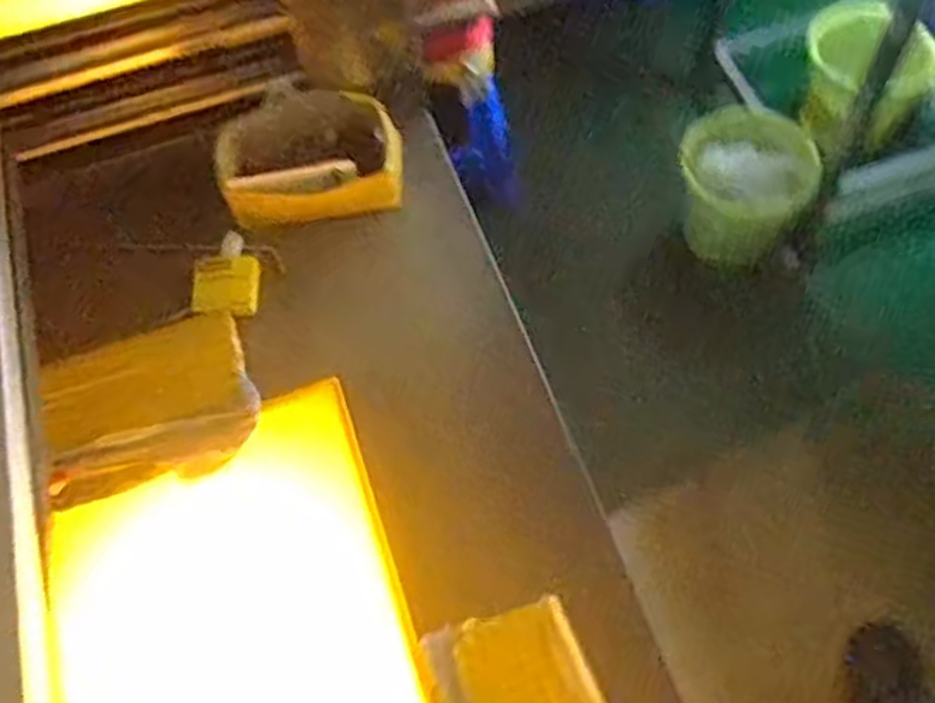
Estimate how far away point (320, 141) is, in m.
0.935
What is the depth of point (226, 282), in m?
0.948
